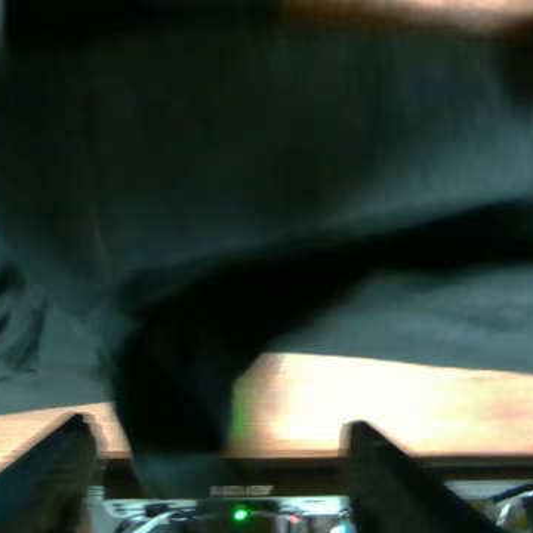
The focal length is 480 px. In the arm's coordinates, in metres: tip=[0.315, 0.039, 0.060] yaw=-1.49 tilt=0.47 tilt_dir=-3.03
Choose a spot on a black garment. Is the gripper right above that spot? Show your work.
Black garment: pixel (399, 194)
Spot straight below the gripper: (215, 228)
Gap right in the image ~ 0.046 m
Gap up in the image ~ 0.011 m
Image right, in the arm's axes = (cos(yaw), sin(yaw)) = (cos(-1.49), sin(-1.49)) = (0.081, -0.997)
Image up, in the arm's axes = (-sin(yaw), cos(yaw)) = (0.997, 0.081)
Move = gap right * image right + gap up * image up = 0.046 * (0.081, -0.997) + 0.011 * (0.997, 0.081) = (0.015, -0.045) m
Goal = tip + move = (0.315, 0.039) + (0.015, -0.045) = (0.330, -0.006) m
Distance to move = sqrt(0.015**2 + (-0.045)**2) = 0.047 m
Lined up (within 0.02 m)? 0.047 >= 0.02, so no
